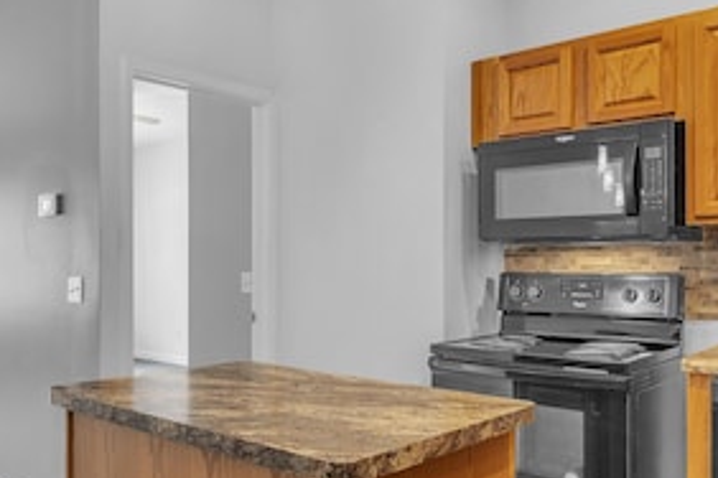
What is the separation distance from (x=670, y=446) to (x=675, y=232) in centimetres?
79

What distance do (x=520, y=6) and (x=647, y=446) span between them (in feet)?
6.65

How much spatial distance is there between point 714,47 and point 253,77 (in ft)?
6.60

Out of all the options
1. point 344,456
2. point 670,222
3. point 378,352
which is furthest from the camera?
point 378,352

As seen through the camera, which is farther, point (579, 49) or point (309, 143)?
point (309, 143)

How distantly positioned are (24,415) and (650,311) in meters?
2.84

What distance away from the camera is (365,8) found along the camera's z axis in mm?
3463

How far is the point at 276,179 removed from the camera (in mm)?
3775

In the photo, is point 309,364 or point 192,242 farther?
point 192,242

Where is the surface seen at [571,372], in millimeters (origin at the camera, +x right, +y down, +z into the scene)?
(701, 451, 2570)

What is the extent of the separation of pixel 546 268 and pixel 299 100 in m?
1.41

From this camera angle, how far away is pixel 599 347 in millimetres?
2837

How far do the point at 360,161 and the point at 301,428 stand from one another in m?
2.18

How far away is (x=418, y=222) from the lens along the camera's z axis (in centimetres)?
322

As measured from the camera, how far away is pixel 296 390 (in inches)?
69.9

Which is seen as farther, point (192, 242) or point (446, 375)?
point (192, 242)

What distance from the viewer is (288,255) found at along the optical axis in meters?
3.71

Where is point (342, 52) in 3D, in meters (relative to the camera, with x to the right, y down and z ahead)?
(-0.09, -0.85, 3.54)

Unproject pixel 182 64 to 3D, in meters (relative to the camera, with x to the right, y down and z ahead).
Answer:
(-0.81, -0.78, 3.40)

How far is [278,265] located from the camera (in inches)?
147

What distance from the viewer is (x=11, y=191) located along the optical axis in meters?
3.63

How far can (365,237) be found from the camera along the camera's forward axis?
11.2 ft

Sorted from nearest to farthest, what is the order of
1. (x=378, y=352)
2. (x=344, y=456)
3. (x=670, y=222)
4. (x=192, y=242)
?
1. (x=344, y=456)
2. (x=670, y=222)
3. (x=378, y=352)
4. (x=192, y=242)
